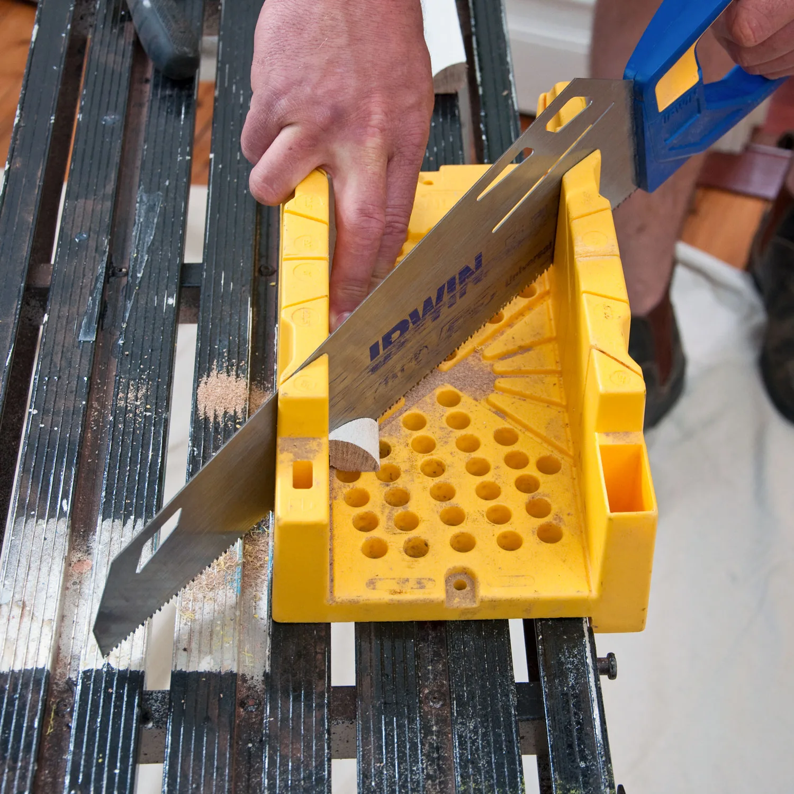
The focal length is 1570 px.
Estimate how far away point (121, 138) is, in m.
0.882
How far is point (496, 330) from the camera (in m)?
0.791
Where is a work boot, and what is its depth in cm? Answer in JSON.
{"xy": [659, 358], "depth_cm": 118.0}
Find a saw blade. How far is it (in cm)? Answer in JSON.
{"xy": [387, 338], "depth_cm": 73.1}
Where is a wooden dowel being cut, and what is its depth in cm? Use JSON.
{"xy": [355, 446], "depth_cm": 71.8}
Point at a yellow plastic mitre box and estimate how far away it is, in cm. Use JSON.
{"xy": [475, 444], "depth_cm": 75.4}
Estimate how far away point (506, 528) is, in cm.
71.7
